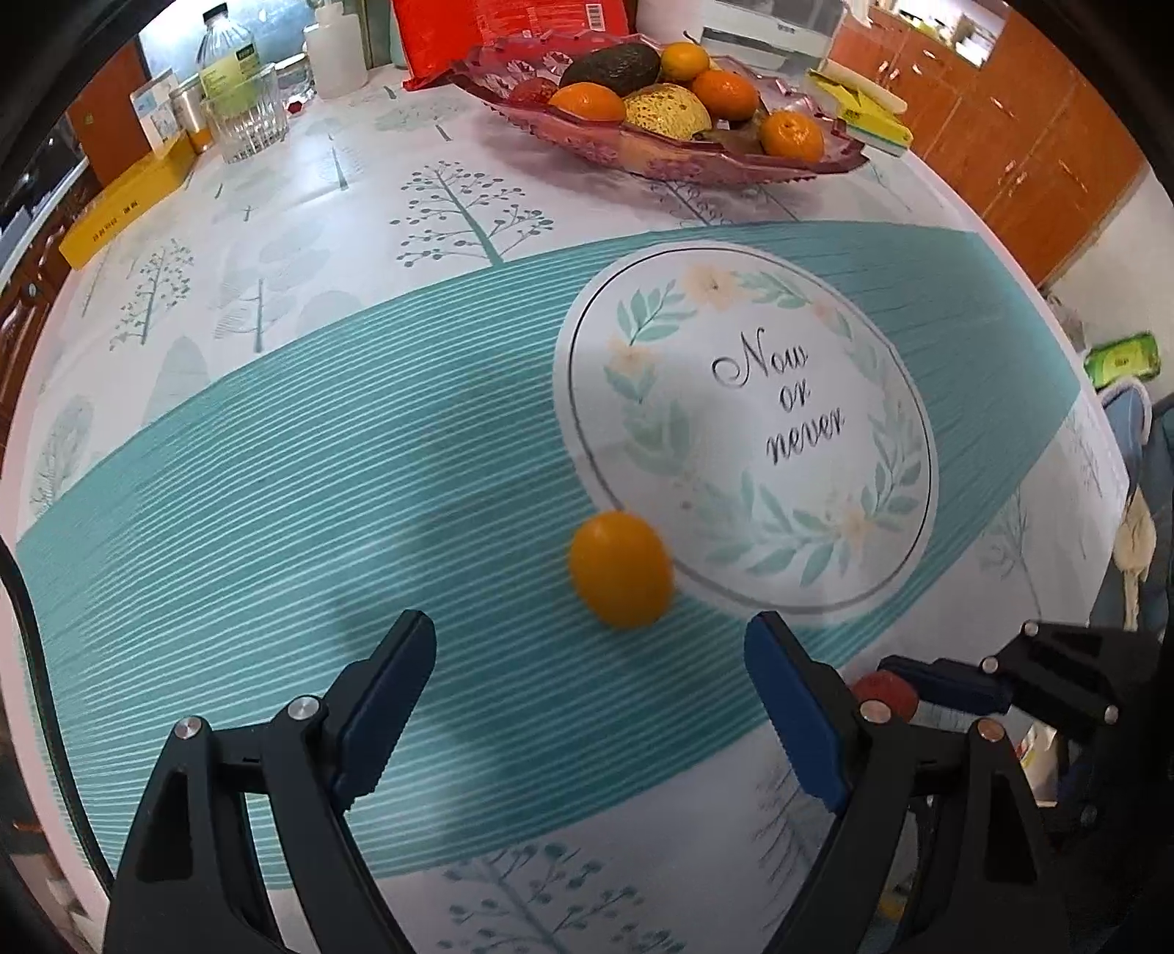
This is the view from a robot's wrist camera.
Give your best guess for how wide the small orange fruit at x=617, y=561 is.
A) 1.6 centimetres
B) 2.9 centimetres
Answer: B
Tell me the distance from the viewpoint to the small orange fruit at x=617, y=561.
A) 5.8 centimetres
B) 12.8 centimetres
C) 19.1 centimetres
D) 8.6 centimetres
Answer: B
